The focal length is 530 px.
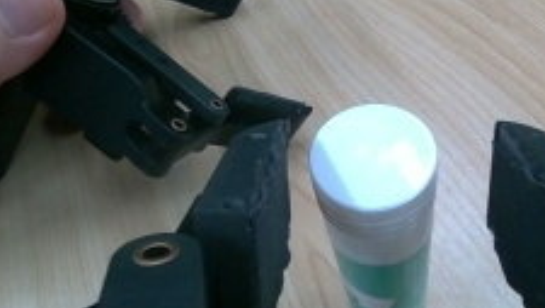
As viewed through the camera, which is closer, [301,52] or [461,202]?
[461,202]

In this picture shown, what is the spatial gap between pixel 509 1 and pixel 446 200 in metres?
0.120

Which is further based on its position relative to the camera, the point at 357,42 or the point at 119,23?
the point at 357,42

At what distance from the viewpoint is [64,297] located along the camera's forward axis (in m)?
0.211

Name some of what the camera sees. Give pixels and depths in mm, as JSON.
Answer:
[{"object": "small upright tube", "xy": [376, 234], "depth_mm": 91}]

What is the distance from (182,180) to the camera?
0.229 m

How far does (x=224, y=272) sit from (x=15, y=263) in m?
0.178

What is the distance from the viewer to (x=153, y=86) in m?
0.175

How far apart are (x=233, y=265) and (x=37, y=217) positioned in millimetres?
185

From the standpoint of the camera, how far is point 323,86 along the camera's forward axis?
9.54 inches

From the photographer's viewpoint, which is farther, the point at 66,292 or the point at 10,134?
the point at 10,134

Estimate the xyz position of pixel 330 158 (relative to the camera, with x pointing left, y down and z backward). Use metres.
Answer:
(-0.010, 0.001, -0.092)

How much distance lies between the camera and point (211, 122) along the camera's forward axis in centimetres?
18.2

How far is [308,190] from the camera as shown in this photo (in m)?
0.212

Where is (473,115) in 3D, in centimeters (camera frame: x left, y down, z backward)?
(-8.6, -1.6, -21.5)

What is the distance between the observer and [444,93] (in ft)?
0.738

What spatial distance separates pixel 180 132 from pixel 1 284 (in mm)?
105

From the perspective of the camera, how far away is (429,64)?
236 mm
